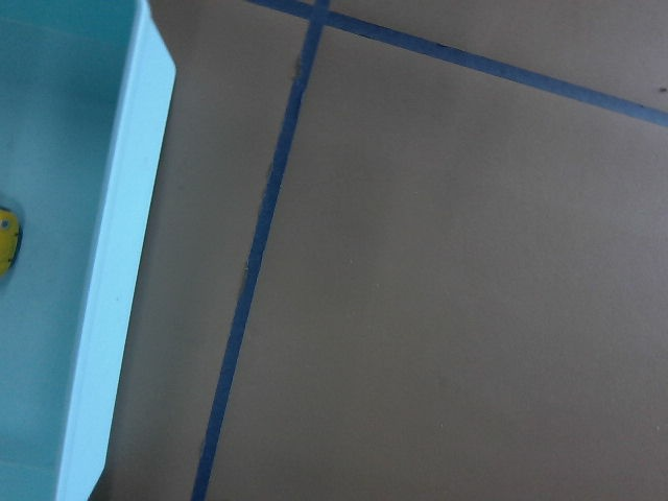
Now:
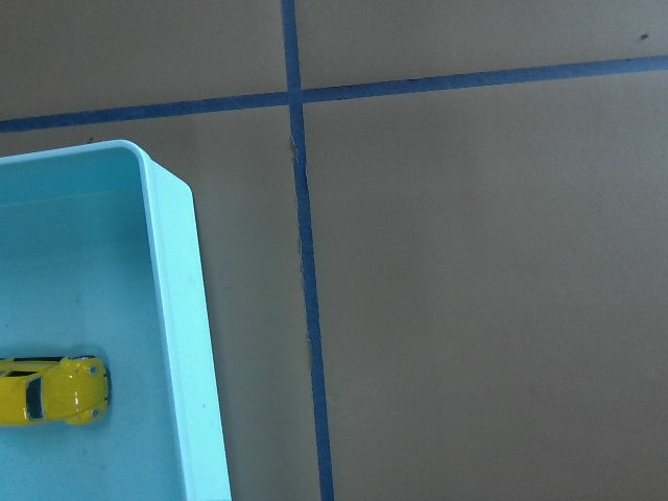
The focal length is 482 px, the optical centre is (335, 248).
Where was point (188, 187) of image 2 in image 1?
[174, 65]
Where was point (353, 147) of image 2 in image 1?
[358, 90]
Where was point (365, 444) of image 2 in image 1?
[269, 386]
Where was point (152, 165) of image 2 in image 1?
[148, 25]
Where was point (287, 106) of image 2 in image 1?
[307, 22]
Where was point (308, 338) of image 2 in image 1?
[247, 267]
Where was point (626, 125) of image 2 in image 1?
[616, 167]
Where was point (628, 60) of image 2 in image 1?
[641, 106]
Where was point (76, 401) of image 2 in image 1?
out of view
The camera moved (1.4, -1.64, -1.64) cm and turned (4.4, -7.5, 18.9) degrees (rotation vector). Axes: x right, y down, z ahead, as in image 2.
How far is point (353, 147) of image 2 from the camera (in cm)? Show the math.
Match in image 1: (358, 90)
Lens distortion: small
Corrected for the turn = (358, 90) rotated by (-4.4, 7.5, -18.9) degrees = (374, 119)
Disparity in y = 119 − 147 = -28 px
Pixels from centre = 119 − 248 = -129 px
Depth = (focal length × move down − pixels from centre × move ahead) ÷ disparity = (482 × (-1.64) − (-129) × (-1.64)) ÷ (-28) = (-790.48 − 211.56) ÷ (-28) = -1002.04 ÷ (-28) = 35.8 cm
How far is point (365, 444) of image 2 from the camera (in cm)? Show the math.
Match in image 1: (269, 386)
Lens distortion: small
Corrected for the turn = (269, 386) rotated by (-4.4, 7.5, -18.9) degrees = (386, 430)
Disparity in x = 386 − 365 = 21 px
Pixels from centre = 386 − 335 = 51 px
Depth = (focal length × move right − pixels from centre × move ahead) ÷ disparity = (482 × 1.4 − 51 × (-1.64)) ÷ 21 = (674.8 − (-83.64)) ÷ 21 = 758.44 ÷ 21 = 36.1 cm
